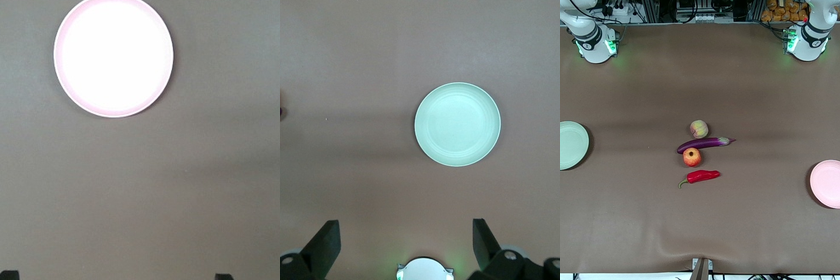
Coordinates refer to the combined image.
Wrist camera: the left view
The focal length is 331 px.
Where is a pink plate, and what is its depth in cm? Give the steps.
Position in the image: (114, 54)
Edges: (54, 55), (174, 55)
Span in the image = 174 − 54 = 120 px
Actual span ≈ 20.1 cm
Distance = focal length × actual span / span in the image = 331 × 20.1 / 120 = 55.4 cm
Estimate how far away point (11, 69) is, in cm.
57.5
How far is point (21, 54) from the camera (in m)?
0.569
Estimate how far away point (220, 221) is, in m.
0.635
